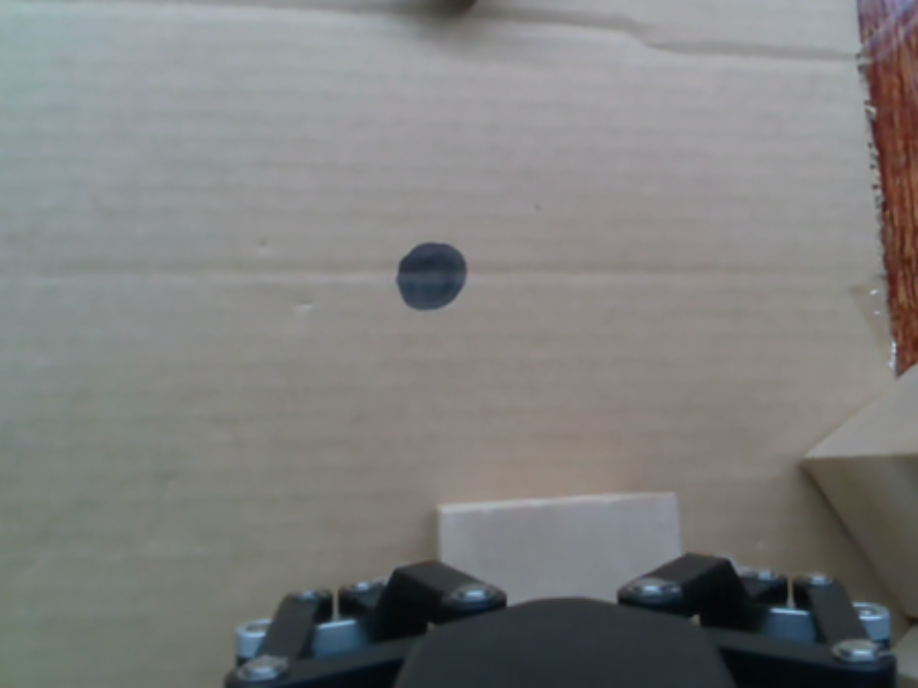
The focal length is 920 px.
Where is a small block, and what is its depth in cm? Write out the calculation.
Location: (564, 546)
Opposite edges: (440, 553), (680, 546)
Apparent size = sqrt((680 - 440)^2 + (553 - 546)^2) = 240 px
True size ≈ 6.0 cm
Distance = focal length * true size / apparent size = 920 * 6.0 / 240 = 23.0 cm
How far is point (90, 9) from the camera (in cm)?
28.8
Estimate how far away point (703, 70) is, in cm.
31.9
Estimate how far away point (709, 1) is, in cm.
32.5
